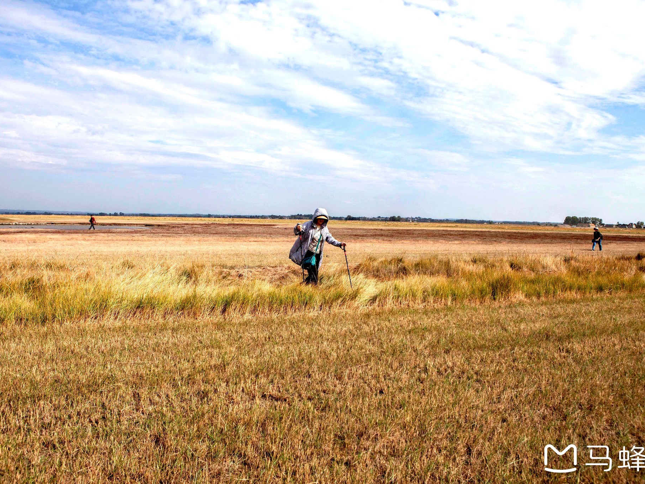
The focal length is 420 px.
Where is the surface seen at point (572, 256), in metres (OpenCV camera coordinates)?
(12.70, 0.73, 21.55)

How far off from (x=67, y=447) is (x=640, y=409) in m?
5.62

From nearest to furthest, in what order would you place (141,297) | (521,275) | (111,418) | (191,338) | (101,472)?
(101,472), (111,418), (191,338), (141,297), (521,275)

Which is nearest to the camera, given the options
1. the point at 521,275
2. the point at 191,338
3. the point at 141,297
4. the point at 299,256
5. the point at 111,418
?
the point at 111,418

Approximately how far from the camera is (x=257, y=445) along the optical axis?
12.2ft

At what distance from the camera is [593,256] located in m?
24.1

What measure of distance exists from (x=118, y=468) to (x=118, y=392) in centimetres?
139

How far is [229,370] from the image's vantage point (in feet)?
17.3

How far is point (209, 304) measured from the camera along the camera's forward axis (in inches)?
353

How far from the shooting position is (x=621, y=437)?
4.02 m

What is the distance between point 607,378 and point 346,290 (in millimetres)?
5842

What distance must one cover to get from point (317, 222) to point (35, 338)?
6414 millimetres

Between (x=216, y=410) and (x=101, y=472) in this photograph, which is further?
(x=216, y=410)

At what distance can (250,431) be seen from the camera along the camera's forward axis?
3888 mm

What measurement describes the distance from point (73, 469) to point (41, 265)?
11.5 m

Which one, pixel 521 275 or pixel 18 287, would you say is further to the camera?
pixel 521 275

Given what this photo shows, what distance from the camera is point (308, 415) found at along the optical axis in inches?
165

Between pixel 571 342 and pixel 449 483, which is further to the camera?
pixel 571 342

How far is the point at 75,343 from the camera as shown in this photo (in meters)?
6.20

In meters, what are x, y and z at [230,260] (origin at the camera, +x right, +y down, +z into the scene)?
(-4.44, 0.88, 20.45)

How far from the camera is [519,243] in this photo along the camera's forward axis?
4744cm

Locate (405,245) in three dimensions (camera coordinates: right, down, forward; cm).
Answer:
(761, 31, 3897)

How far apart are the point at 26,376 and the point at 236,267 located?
11796mm
